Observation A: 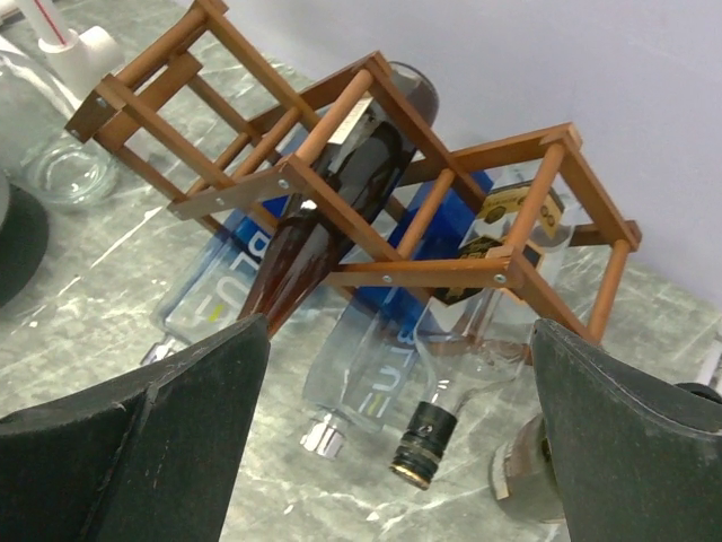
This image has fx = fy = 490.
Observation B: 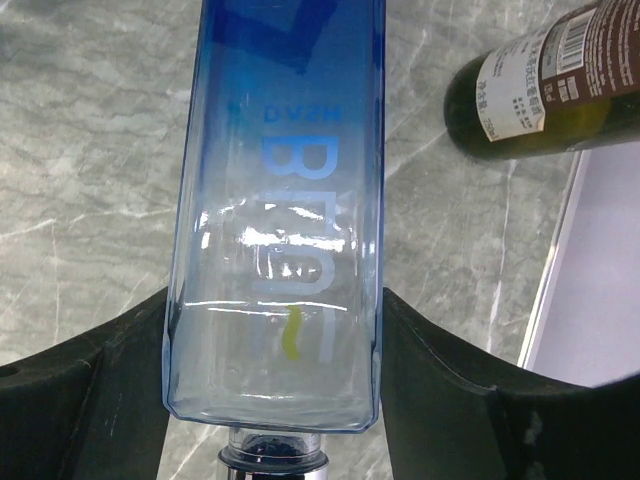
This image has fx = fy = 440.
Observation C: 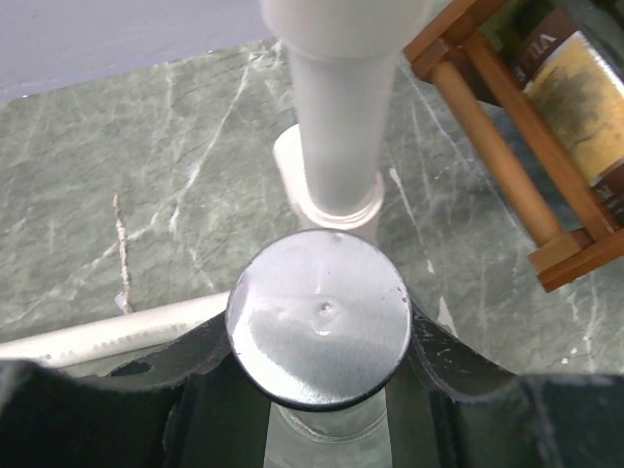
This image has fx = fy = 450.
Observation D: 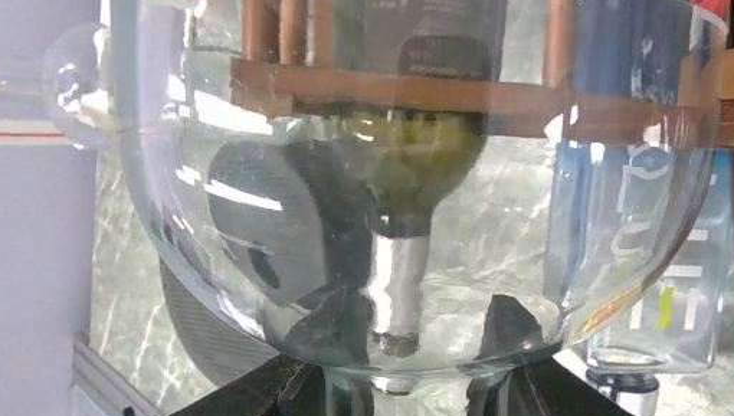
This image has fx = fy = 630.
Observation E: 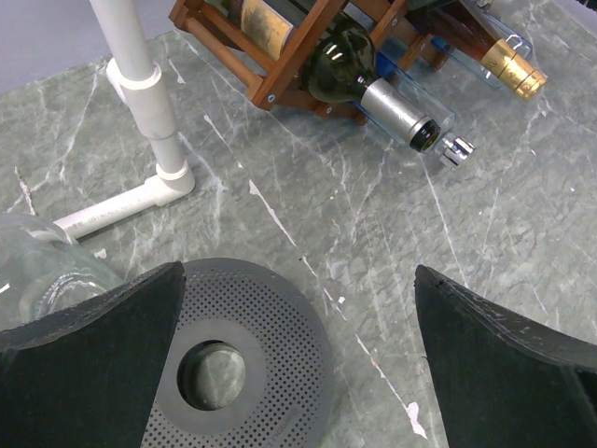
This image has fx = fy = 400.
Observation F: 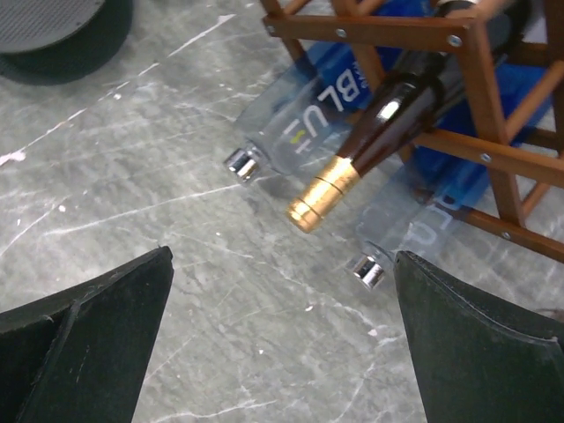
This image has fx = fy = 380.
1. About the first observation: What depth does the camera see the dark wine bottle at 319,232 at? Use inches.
15.5
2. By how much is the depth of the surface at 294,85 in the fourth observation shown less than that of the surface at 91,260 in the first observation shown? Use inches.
19.8
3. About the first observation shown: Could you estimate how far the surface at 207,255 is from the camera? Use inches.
18.3
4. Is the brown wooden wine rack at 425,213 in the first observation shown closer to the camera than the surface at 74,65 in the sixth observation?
yes
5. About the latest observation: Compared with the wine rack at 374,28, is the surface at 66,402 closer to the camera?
yes
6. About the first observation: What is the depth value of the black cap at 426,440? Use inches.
12.2
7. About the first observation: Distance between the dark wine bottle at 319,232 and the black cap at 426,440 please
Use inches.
7.0
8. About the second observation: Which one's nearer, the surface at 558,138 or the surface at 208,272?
surface at 208,272
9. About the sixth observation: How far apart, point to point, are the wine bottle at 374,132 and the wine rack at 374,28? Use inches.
3.0
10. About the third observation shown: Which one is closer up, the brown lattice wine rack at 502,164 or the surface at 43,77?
brown lattice wine rack at 502,164
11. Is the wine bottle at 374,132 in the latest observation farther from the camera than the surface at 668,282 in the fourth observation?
yes
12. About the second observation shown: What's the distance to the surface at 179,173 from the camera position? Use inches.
9.7
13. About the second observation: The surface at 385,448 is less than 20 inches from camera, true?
yes
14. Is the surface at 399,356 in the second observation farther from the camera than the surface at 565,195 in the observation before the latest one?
no
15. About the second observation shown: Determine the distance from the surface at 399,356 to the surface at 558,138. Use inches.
7.9
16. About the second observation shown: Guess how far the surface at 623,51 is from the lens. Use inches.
7.6
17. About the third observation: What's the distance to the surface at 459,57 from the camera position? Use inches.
8.1
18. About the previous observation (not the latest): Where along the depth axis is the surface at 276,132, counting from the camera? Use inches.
20.2
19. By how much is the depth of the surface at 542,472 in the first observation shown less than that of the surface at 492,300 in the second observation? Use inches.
1.8
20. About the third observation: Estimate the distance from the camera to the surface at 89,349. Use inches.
12.3
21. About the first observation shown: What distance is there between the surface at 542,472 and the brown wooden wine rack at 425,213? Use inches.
8.1
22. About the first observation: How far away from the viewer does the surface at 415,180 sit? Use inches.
18.2
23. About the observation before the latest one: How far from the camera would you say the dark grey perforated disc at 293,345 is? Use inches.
13.3
